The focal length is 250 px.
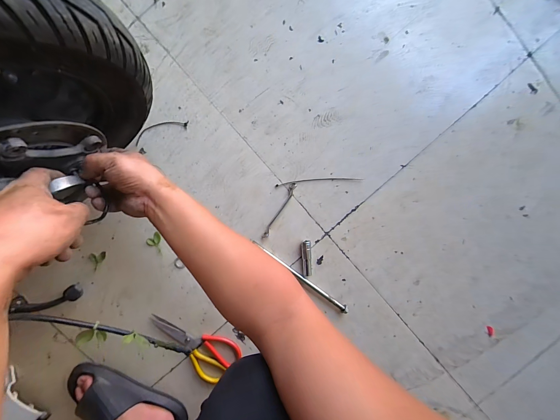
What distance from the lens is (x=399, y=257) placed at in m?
0.576

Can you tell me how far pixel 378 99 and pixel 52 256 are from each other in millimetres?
598

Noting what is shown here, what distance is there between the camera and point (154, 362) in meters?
0.579

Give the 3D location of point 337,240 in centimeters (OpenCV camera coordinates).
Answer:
(13.3, 7.0, 57.0)

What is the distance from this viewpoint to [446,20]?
0.524 meters

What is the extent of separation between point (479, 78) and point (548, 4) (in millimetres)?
213

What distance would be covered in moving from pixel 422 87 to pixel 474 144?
0.538ft

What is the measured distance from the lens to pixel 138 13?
1.641ft

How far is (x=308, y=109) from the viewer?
537mm

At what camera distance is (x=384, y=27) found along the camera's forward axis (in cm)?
52.2

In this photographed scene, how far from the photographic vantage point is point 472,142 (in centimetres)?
52.9

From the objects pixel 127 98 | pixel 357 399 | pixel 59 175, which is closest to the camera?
pixel 357 399

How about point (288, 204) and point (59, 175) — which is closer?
point (59, 175)

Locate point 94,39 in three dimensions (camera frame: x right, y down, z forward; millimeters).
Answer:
(-185, -171, 249)

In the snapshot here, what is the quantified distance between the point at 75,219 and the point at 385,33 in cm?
63.4

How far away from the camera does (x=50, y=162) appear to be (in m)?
0.301

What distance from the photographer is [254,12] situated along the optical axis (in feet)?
1.663

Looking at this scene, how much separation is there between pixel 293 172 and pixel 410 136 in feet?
0.895

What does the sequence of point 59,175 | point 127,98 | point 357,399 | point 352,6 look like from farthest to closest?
point 352,6 > point 127,98 > point 59,175 > point 357,399

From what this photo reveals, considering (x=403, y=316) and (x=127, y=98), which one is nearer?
(x=127, y=98)

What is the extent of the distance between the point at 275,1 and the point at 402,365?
0.867 meters

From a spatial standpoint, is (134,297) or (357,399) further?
(134,297)

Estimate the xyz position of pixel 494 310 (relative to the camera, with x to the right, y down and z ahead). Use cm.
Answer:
(54.1, 25.5, 62.9)
